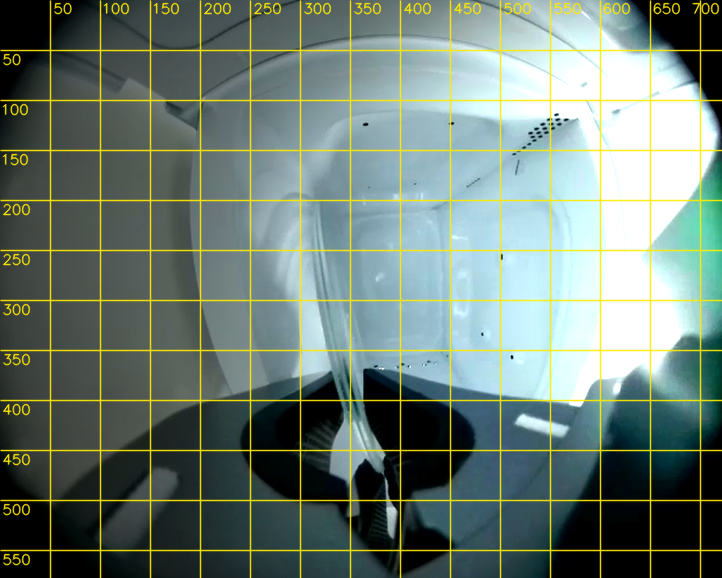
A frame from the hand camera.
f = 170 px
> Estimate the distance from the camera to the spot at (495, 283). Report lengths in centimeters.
18.0
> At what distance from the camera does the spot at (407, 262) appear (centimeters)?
29.6
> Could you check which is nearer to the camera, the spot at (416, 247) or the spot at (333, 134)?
spot at (333, 134)
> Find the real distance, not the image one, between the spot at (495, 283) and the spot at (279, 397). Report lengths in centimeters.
23.4
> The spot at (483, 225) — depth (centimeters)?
17.6
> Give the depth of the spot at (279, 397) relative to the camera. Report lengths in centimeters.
6.4
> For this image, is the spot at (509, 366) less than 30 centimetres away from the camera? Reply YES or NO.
YES
